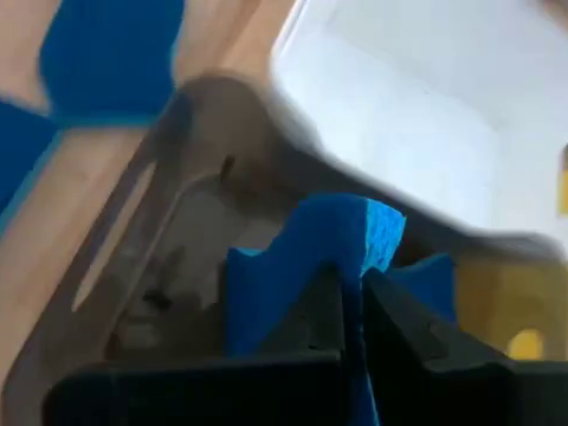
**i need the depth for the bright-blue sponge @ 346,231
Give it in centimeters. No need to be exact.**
Roughly 10 centimeters from the viewpoint.

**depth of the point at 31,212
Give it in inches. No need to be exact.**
I'd estimate 7 inches.

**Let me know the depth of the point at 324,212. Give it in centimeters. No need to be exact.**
The point at 324,212 sits about 11 centimeters away.

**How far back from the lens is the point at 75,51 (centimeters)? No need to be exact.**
I'd say 20 centimeters.

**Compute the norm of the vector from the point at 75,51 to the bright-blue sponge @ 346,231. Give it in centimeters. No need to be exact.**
approx 18 centimeters

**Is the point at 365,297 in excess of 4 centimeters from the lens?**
Yes.

